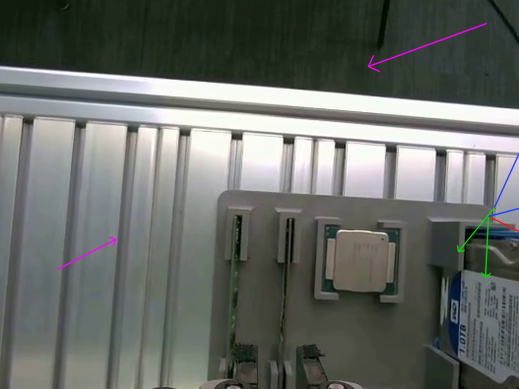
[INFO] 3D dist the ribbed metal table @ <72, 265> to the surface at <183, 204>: 3.7 inches
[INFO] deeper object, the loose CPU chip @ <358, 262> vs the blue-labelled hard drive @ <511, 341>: the loose CPU chip
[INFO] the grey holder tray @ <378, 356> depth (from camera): 11.1 inches
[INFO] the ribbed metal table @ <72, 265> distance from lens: 11.2 inches
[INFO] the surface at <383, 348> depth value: 11.1 inches
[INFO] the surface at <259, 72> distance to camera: 45.7 inches
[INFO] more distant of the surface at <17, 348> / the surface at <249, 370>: the surface at <17, 348>
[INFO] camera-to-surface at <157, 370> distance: 11.0 inches
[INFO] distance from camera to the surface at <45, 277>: 11.1 inches
